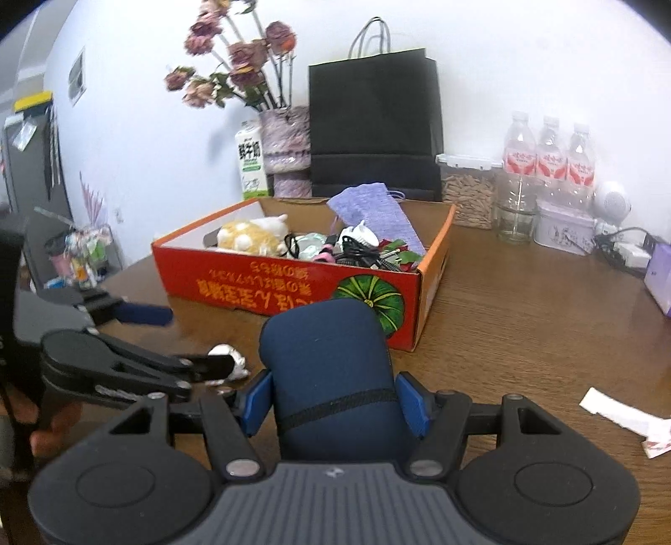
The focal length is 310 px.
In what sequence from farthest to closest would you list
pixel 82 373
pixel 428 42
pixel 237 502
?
pixel 428 42 → pixel 82 373 → pixel 237 502

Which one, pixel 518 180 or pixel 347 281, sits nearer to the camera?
pixel 347 281

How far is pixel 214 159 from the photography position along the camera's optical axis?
870mm

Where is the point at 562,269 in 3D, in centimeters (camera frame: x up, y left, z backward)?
(4.6, -32.0, -35.4)

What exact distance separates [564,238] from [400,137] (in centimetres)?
33.3

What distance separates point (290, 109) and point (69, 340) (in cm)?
60.9

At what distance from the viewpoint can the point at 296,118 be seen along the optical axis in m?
0.572

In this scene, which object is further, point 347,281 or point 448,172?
point 448,172

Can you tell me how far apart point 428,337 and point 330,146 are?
18.29 inches

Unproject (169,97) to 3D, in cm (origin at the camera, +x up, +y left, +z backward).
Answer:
(74.3, 60.5, -83.0)

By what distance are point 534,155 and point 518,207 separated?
4.77 inches

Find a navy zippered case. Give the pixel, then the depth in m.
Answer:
[329, 369], 0.117 m

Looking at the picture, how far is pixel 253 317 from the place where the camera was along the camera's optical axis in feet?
1.015

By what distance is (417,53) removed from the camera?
1.263ft

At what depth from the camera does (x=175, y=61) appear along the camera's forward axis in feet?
2.416

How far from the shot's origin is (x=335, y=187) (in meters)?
0.600

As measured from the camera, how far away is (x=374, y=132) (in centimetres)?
51.1

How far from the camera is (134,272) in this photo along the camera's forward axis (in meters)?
0.471
